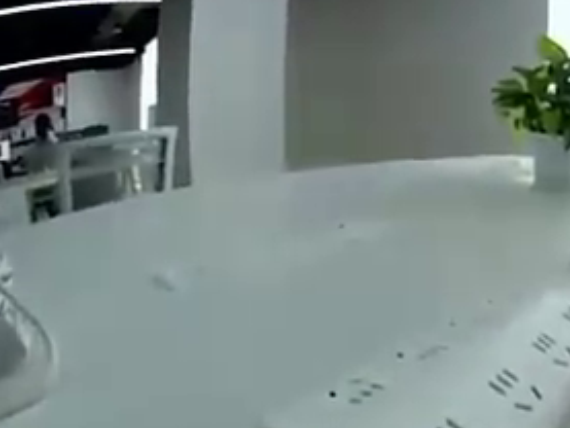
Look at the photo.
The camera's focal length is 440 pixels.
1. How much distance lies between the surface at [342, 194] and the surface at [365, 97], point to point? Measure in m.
approx. 2.55 m
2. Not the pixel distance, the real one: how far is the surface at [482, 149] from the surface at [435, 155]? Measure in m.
approx. 0.35 m
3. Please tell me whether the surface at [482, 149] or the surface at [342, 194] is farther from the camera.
the surface at [482, 149]
